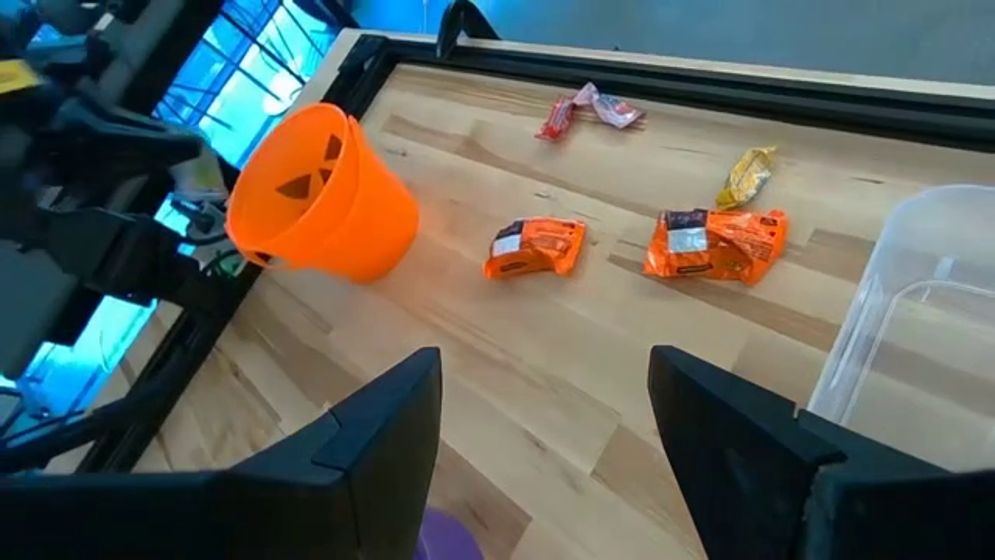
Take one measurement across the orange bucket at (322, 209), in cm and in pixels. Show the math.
Physical span ≈ 16.9 cm
Opposite edges: (258, 146), (384, 272)
Apparent span = sqrt((384 - 258)^2 + (272 - 146)^2) = 178 px
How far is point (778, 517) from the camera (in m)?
0.07
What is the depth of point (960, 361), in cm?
25.1
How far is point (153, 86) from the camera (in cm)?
76.9
